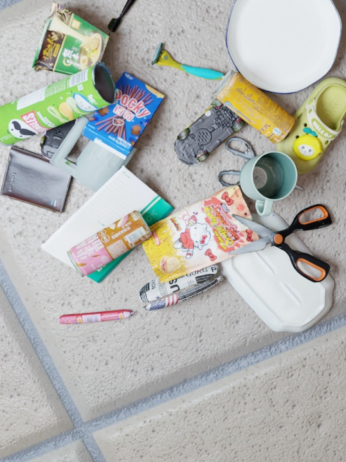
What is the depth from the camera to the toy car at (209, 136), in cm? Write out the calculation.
Edges: (179, 160), (231, 110)
Real size parallel to the image plane ≈ 13.2 cm
Apparent size = √((231 - 179)² + (160 - 110)²) = 72 px
Focal length ≈ 590 px
Depth = focal length · real size / apparent size = 590 · 13.2 / 72 = 108.2 cm
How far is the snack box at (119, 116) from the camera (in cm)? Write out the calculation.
Edges: (142, 81), (103, 146)
Real size parallel to the image plane ≈ 13.2 cm
Apparent size = √((142 - 103)² + (146 - 81)²) = 76 px
Depth = focal length · real size / apparent size = 590 · 13.2 / 76 = 102.5 cm
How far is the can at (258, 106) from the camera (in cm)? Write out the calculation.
Edges: (220, 81), (288, 133)
Real size parallel to the image plane ≈ 15.1 cm
Apparent size = √((288 - 220)² + (133 - 81)²) = 86 px
Depth = focal length · real size / apparent size = 590 · 15.1 / 86 = 103.6 cm
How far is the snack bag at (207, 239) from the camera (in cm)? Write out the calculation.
Edges: (149, 264), (250, 212)
Real size parallel to the image plane ≈ 21.1 cm
Apparent size = √((250 - 149)² + (264 - 212)²) = 114 px
Depth = focal length · real size / apparent size = 590 · 21.1 / 114 = 109.2 cm
